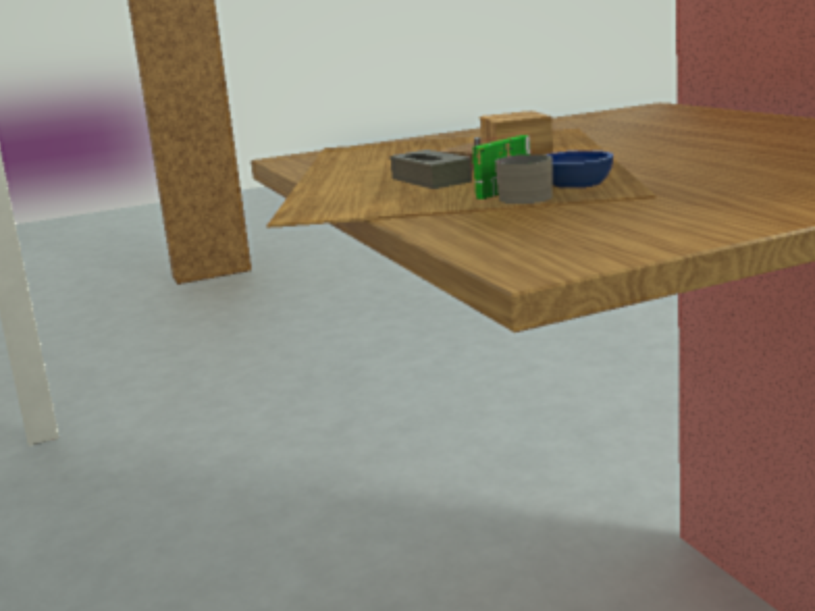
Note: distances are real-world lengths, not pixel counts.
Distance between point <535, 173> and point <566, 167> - 5 centimetres
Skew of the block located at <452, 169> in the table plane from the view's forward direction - 27°
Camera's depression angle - 18°
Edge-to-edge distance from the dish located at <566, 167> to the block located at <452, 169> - 7 centimetres
